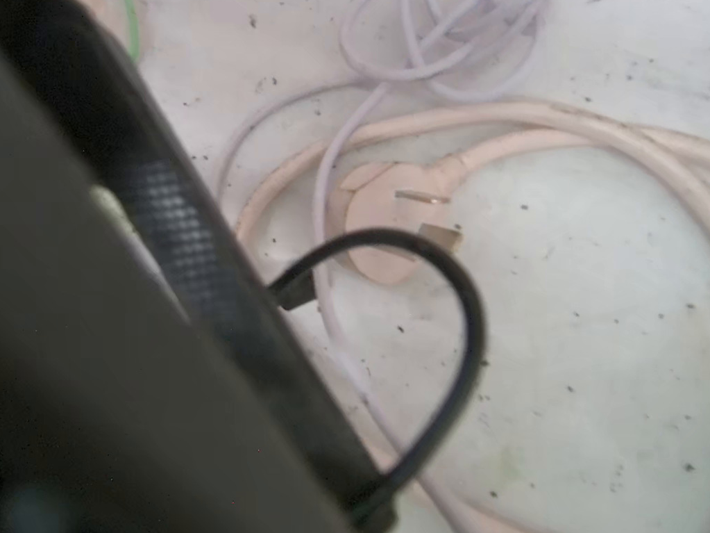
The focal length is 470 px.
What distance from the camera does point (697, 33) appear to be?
0.646 feet

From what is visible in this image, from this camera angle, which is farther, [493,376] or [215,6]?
[215,6]

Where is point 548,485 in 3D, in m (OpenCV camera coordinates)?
(0.055, 0.061, 0.161)

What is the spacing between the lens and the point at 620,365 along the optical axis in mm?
170

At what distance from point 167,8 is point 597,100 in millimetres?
176

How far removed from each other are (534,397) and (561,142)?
8.3cm

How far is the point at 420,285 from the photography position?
17.2cm

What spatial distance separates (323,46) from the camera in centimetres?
19.1

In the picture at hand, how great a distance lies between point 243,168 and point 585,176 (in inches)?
4.77

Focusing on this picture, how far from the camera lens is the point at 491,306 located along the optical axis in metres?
0.172

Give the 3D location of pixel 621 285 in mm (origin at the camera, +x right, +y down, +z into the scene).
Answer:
(82, 5, 176)

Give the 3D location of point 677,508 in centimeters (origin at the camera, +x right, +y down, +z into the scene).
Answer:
(8.8, 6.4, 16.2)

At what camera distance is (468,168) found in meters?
0.171

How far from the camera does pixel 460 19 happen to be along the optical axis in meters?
0.195

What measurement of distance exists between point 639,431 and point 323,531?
0.158m

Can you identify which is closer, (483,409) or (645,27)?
(483,409)

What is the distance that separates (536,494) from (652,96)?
13.3cm

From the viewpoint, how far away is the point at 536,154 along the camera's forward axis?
0.605 ft

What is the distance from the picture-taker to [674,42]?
0.642 ft
